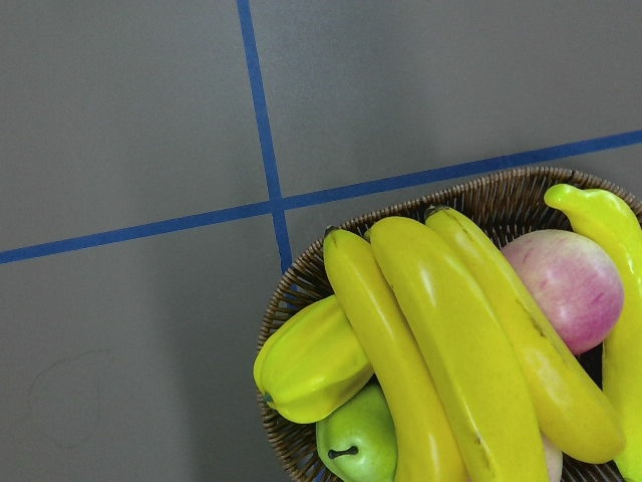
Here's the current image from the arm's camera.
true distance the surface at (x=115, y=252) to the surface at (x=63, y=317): 7.0 centimeters
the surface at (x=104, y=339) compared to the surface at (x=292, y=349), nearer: the surface at (x=292, y=349)
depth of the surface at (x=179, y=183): 38.2 centimeters
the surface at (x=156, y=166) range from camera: 38.4 centimeters
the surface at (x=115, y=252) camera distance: 38.3 centimeters
